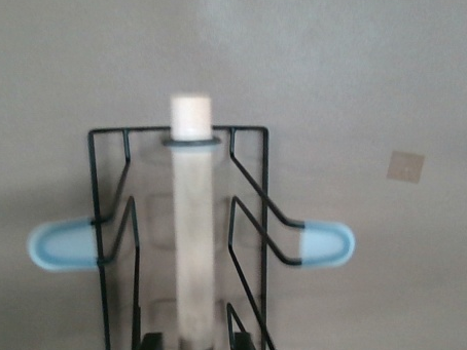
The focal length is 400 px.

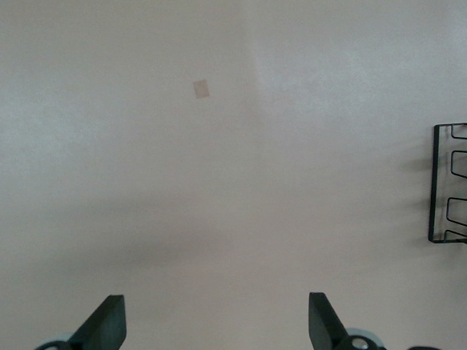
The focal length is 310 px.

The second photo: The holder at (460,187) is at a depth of 0.582m.
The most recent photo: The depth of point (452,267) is 0.602m.
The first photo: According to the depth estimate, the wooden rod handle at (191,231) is 0.134m from the camera.
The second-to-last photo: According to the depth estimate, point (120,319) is 0.318m from the camera.
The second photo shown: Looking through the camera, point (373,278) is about 0.603m away.
